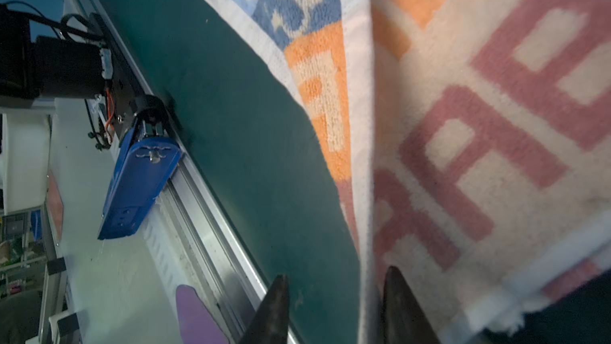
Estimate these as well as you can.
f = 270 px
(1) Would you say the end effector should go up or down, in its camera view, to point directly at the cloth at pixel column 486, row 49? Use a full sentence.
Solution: In image space, the end effector points at the cloth at pixel column 486, row 49 after moving up.
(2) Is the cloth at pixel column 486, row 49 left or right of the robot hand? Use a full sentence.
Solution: To grasp the cloth at pixel column 486, row 49, the jaws have to slide right.
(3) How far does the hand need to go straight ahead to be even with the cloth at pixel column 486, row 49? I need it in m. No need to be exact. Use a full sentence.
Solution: For the fingertips to be even with the cloth at pixel column 486, row 49, the arm must advance 0.03 m.
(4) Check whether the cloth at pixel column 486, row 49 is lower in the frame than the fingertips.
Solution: No.
